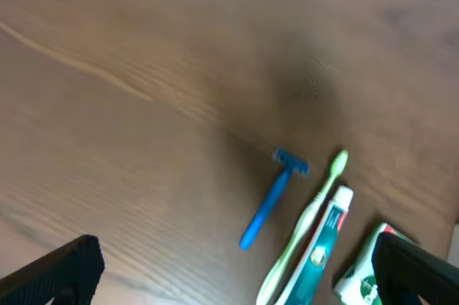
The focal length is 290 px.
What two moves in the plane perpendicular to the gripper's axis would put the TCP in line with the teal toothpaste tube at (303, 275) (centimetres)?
Right: 7.3 centimetres, down: 16.8 centimetres.

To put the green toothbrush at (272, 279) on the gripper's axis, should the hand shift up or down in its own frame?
Down.

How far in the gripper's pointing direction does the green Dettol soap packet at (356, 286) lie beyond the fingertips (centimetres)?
11.3 centimetres.

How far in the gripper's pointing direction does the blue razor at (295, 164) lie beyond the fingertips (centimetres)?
21.3 centimetres.

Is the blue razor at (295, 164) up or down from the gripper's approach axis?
Down.

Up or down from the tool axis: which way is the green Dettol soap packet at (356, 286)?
Down.

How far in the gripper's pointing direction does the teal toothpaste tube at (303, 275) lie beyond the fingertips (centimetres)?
12.9 centimetres.

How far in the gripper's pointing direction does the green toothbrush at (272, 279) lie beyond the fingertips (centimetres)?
12.9 centimetres.

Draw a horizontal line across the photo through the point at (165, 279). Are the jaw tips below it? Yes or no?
No.

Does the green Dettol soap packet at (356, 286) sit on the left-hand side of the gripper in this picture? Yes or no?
No.

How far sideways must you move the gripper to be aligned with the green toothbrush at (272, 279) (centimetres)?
Right: 4.3 centimetres.

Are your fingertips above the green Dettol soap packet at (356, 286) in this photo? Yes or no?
Yes.

